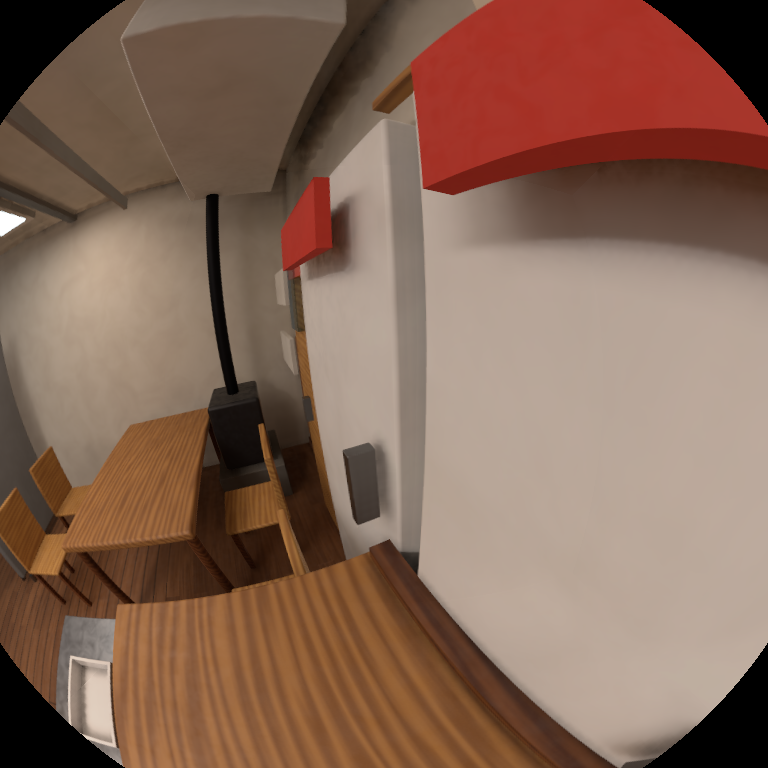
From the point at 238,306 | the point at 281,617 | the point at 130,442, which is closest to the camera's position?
the point at 281,617

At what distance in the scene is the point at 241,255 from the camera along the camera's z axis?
224.6 centimetres

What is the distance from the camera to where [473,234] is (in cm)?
23.7

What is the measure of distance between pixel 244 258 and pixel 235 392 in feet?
4.241

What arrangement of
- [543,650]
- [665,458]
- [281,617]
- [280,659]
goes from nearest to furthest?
[665,458]
[543,650]
[280,659]
[281,617]

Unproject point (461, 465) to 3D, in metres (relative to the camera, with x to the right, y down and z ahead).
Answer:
(0.098, 0.103, 0.333)

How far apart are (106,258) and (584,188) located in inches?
131.12

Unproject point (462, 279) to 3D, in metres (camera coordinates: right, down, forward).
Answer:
(0.082, -0.108, 0.268)

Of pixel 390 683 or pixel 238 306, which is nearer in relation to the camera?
pixel 390 683

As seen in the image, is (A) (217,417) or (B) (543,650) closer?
(B) (543,650)

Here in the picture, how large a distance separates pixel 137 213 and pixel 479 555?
3.358m

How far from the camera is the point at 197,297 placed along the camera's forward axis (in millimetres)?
2162

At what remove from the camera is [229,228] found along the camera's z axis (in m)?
2.099

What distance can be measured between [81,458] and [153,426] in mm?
1535

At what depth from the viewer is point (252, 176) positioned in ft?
4.701

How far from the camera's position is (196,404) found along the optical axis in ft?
7.976

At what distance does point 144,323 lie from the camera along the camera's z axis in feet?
6.402

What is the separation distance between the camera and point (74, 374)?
1.610 m

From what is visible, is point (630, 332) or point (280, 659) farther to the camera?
point (280, 659)

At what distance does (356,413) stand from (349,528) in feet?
2.387

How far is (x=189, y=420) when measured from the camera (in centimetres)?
202.1

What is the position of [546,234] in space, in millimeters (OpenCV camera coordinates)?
(126, -116, 170)

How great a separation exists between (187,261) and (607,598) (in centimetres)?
309.4
